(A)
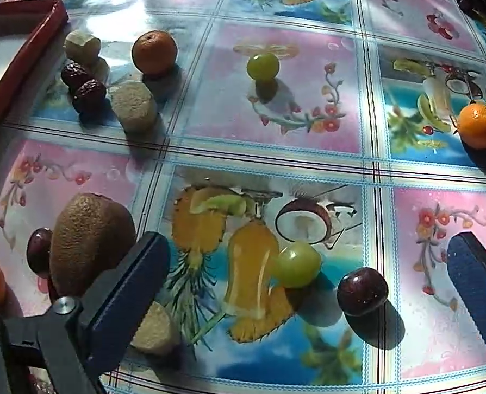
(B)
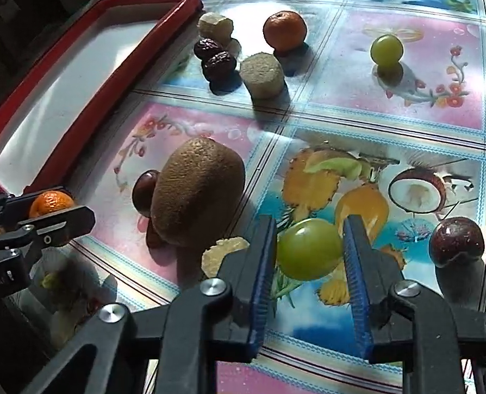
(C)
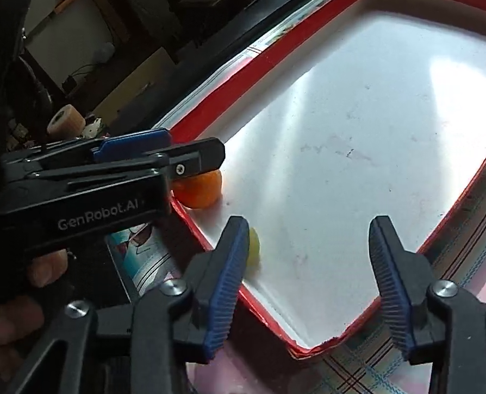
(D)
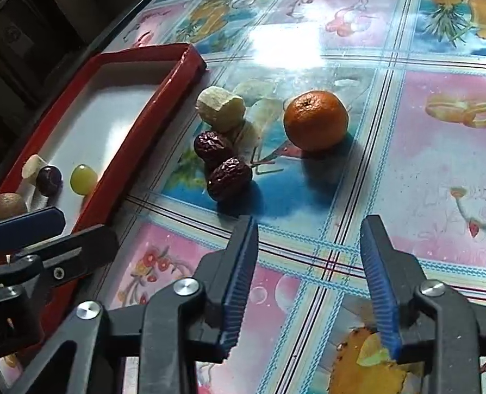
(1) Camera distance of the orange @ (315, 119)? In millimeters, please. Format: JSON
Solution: {"result_mm": 171}
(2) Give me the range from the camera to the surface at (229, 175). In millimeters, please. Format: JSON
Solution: {"result_mm": 194}
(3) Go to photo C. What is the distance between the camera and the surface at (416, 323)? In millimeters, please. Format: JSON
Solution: {"result_mm": 66}
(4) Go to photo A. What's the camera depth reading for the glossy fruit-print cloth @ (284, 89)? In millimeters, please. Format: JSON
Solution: {"result_mm": 243}
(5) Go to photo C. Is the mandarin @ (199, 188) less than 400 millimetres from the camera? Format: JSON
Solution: {"result": true}
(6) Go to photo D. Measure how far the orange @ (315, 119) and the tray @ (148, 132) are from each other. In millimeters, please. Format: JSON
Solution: {"result_mm": 136}
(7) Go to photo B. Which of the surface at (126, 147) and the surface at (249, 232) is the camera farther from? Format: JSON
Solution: {"result": "surface at (126, 147)"}
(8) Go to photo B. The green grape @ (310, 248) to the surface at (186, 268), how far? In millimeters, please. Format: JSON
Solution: {"result_mm": 99}
